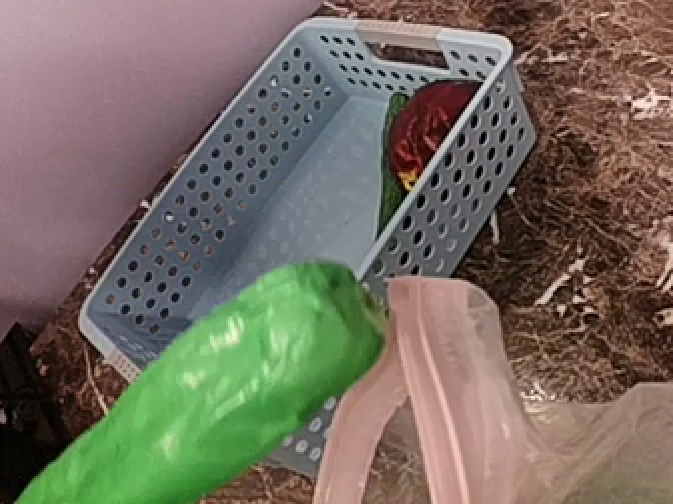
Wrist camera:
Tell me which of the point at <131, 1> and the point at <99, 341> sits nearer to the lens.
The point at <99, 341> is closer to the camera.
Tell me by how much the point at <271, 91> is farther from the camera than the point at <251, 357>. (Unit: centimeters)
Roughly 39.3 cm.
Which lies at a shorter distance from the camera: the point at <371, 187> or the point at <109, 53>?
The point at <371, 187> is closest.
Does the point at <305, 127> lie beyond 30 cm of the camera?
yes
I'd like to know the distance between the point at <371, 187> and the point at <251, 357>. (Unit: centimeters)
That's roughly 38.0 cm.
